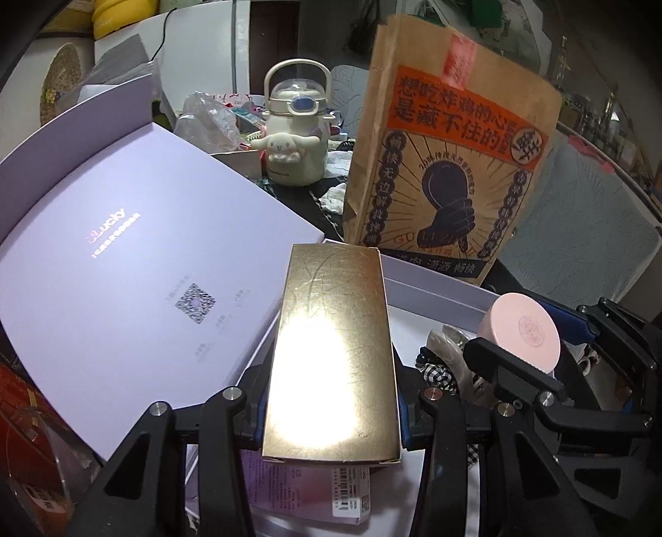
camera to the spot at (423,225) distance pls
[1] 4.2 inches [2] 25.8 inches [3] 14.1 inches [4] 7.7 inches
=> 4
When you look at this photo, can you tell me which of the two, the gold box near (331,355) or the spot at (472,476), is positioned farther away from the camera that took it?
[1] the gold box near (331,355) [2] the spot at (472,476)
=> 2
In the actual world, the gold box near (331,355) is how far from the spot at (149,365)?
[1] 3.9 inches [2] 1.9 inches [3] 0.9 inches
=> 1
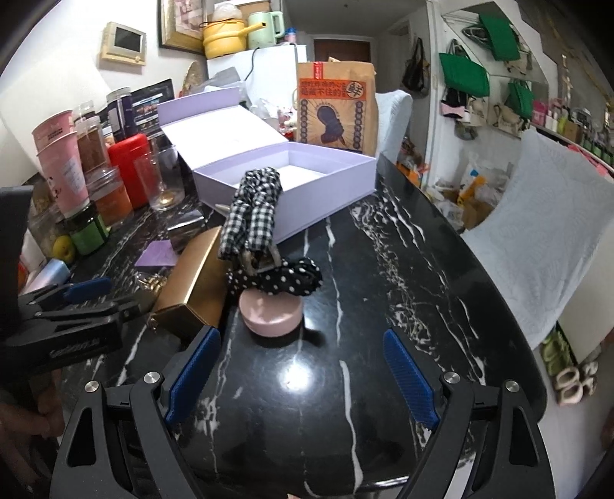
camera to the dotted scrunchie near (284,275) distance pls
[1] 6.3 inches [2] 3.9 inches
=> 1
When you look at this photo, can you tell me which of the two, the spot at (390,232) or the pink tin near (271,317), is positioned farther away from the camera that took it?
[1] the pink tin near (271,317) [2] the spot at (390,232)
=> 2
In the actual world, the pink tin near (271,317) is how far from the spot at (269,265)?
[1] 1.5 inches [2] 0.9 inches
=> 1
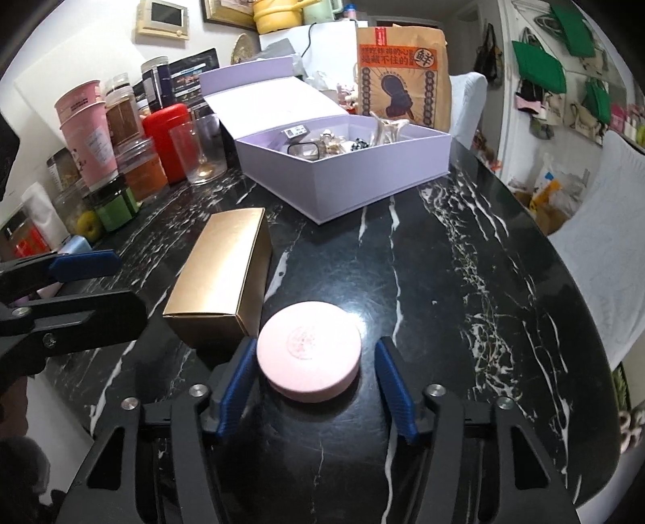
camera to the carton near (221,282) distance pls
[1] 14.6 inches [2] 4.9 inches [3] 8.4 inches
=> 2
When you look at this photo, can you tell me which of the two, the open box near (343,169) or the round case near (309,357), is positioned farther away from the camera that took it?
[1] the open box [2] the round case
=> 1
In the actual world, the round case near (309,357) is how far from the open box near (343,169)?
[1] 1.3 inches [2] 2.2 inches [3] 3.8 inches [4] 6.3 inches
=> 4
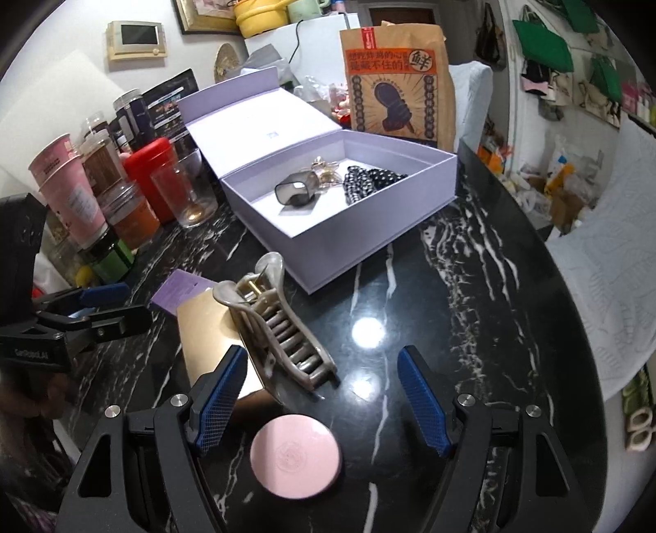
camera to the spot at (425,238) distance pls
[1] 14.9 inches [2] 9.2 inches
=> 2
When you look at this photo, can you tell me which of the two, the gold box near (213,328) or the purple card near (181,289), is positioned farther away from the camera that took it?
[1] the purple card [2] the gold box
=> 1
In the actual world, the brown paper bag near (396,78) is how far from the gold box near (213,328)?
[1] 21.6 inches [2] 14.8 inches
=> 2
